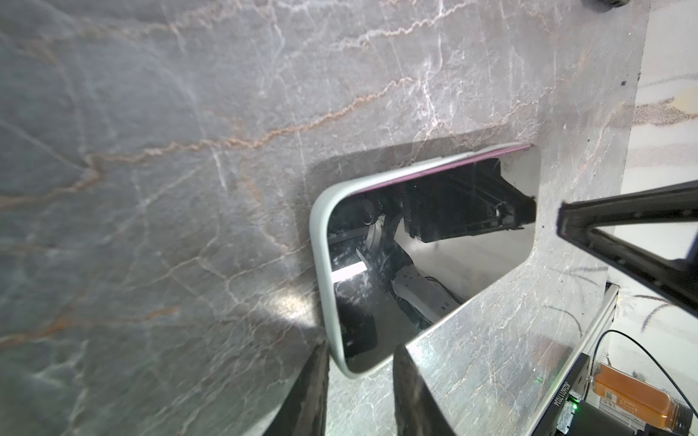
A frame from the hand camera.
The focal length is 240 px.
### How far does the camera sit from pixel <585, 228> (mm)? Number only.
141

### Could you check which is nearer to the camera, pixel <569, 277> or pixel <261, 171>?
pixel <261, 171>

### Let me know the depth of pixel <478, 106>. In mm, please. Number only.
135

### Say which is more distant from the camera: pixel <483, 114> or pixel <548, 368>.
pixel <548, 368>

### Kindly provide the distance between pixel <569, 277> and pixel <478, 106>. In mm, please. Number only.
270

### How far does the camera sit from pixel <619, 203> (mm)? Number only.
131

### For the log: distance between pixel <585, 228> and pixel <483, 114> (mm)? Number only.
85

